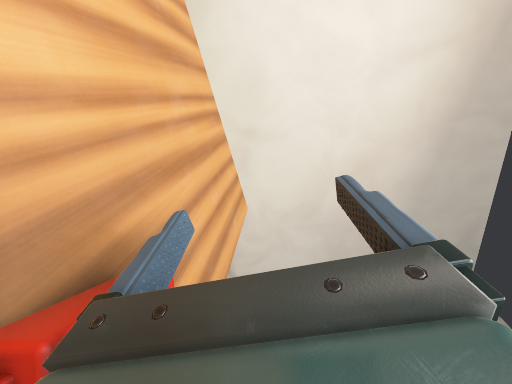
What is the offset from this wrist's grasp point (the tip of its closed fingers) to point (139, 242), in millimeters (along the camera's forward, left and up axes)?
(29, 107, -35)

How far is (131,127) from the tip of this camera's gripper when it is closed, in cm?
14.8

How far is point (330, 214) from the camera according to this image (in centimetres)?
170.6

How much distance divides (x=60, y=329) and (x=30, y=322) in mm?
28

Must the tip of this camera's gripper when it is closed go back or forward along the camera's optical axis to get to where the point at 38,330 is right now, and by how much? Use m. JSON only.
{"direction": "back", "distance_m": 0.068}

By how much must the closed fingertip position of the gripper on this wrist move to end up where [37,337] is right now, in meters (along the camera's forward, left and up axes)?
(-0.074, 0.087, -0.046)

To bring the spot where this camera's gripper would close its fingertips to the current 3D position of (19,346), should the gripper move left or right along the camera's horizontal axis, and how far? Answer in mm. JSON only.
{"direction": "left", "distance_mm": 92}

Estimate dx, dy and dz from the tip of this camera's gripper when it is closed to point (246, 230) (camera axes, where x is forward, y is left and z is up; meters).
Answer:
(1.735, 0.091, -0.345)

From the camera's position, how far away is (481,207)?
1526 mm

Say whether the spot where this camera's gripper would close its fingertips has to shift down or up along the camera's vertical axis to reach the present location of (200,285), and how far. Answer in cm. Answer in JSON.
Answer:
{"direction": "down", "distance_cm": 2.0}

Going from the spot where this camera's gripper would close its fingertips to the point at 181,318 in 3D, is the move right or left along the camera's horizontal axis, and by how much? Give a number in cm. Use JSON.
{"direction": "left", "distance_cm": 2.4}

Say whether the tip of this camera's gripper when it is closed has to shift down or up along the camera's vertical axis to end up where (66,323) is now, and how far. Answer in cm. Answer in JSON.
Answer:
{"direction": "down", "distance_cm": 4.6}

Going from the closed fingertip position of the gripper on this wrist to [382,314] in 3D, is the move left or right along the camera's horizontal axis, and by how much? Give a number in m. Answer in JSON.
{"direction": "right", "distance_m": 0.025}

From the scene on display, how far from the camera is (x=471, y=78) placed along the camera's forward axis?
3.909 ft

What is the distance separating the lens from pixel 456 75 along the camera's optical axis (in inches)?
46.99

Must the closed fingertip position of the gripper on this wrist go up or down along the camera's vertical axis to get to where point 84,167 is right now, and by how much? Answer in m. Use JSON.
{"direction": "up", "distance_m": 0.027}

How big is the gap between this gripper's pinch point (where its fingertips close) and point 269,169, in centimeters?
145.6

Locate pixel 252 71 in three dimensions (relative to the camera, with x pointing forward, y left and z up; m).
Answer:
(1.309, 0.022, 0.771)

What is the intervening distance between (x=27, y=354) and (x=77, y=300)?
1.67 inches

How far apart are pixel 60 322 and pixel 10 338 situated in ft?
0.049
